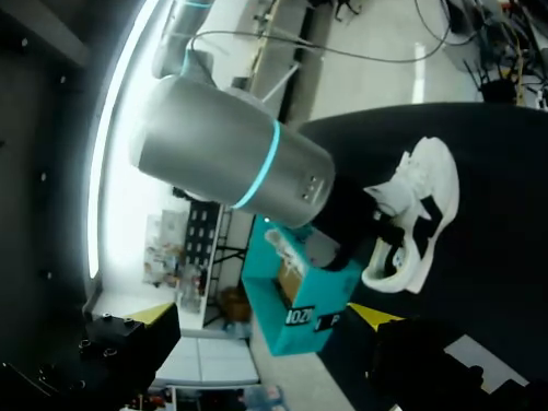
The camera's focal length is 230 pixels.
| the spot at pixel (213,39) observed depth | 261.6 cm |
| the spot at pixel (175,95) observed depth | 15.0 cm |
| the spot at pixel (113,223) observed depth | 284.0 cm |
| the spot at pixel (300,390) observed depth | 166.6 cm |
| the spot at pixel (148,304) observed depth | 312.6 cm |
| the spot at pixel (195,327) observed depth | 301.0 cm |
